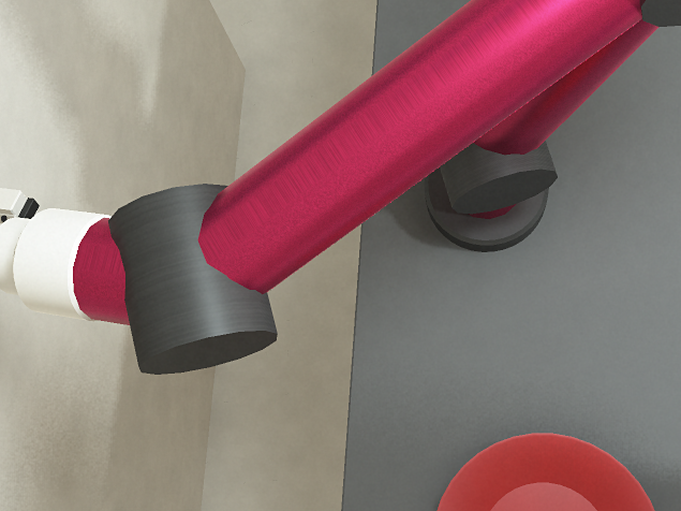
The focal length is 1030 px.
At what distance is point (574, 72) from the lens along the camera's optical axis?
2.334 feet

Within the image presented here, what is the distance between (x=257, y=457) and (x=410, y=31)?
33.46 inches

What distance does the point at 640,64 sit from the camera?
3.459ft

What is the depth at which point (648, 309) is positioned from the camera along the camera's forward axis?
994 mm

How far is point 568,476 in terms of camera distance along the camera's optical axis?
3.144 feet

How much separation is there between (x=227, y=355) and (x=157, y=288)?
0.082 meters

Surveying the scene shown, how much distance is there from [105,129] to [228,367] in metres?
0.635

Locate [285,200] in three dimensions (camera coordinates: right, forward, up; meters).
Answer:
(-0.034, 0.634, 0.034)

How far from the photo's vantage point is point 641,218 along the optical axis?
1016 mm

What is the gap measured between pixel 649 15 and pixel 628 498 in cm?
50.3

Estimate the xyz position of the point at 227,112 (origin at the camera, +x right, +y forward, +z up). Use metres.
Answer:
(-0.191, 1.749, 0.243)

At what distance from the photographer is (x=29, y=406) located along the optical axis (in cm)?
102.8

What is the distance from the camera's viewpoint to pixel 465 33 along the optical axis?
0.605 metres

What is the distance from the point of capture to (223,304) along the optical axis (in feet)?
2.107

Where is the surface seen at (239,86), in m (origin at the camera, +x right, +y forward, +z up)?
(-0.179, 1.823, 0.299)

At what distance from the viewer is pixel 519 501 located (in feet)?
3.157

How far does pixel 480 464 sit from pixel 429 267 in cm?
20.0
